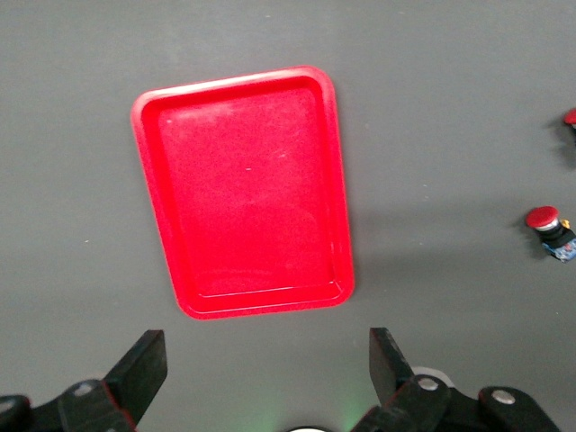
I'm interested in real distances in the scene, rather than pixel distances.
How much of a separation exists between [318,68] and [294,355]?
0.434m

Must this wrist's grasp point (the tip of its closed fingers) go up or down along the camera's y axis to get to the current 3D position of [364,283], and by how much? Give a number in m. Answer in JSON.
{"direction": "down", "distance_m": 0.035}

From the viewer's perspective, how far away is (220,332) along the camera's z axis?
0.564 meters

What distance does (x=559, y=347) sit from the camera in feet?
1.795

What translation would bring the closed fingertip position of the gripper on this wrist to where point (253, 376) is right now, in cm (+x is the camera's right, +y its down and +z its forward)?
(-5.3, 20.2, 42.0)

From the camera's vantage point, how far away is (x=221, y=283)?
54.0cm

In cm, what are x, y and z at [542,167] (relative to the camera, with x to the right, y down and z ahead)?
(34.5, -7.1, 47.4)

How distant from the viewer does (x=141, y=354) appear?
128 millimetres

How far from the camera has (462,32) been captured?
17.05 inches

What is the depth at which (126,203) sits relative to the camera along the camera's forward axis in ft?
1.677

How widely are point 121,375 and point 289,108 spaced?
40.6 cm

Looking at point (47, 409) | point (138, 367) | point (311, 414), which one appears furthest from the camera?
point (311, 414)

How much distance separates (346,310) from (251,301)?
14.9cm

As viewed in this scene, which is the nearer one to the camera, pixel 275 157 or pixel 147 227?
pixel 275 157

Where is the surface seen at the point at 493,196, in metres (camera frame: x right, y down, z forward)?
(0.286, -0.033, 0.488)

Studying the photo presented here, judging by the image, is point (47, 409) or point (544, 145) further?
point (544, 145)

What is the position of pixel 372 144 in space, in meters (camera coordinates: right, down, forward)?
(0.111, -0.103, 0.474)

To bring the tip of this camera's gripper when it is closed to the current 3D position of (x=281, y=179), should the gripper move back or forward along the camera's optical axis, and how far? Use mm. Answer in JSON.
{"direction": "forward", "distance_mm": 327}

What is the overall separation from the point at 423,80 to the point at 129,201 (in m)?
0.441

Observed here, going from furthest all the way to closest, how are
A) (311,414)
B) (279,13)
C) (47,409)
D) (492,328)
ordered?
(311,414)
(492,328)
(279,13)
(47,409)

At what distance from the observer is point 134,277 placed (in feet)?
1.784

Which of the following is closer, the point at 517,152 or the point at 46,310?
the point at 517,152

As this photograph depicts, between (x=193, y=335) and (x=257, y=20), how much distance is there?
18.66 inches

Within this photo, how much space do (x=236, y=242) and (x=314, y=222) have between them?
12.0 centimetres

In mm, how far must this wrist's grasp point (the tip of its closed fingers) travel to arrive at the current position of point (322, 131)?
352

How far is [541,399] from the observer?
1.881ft

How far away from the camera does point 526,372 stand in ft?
1.841
